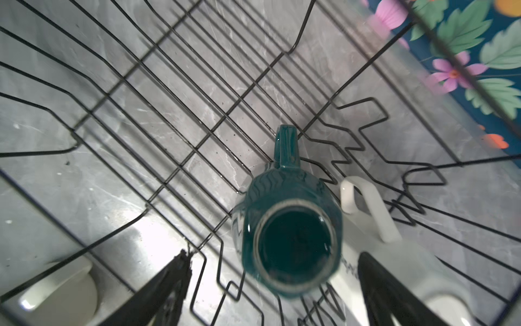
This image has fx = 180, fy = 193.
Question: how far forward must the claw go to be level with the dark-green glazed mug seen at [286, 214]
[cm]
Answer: 1.5 cm.

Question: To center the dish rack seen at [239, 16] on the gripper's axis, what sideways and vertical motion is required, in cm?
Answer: Left 4.1 cm and up 13.4 cm.

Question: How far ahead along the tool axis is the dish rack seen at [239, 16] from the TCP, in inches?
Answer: 9.1 in.

